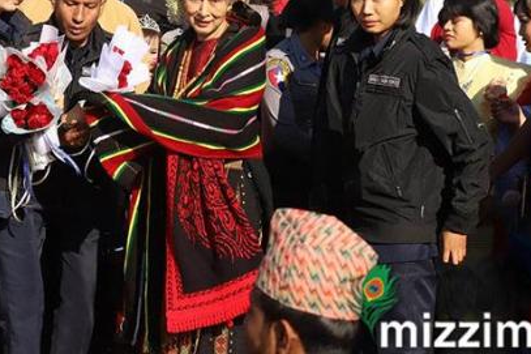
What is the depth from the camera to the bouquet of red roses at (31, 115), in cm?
539.8
